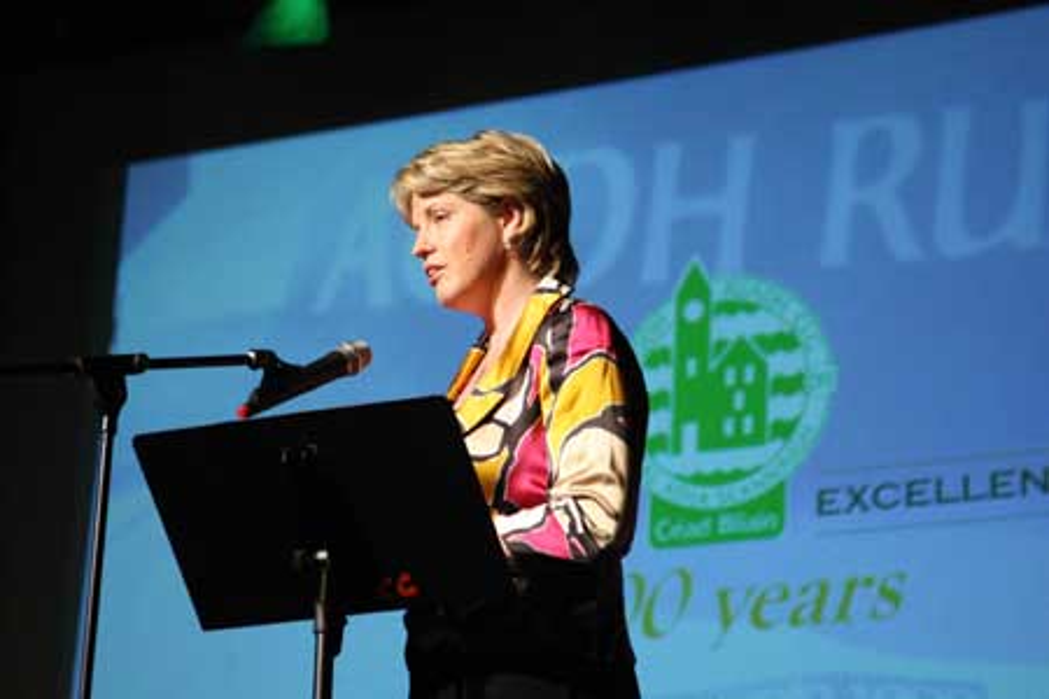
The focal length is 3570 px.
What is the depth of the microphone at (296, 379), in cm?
484.5
